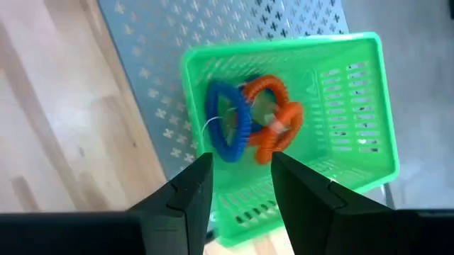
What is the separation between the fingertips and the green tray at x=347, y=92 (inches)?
6.6 in
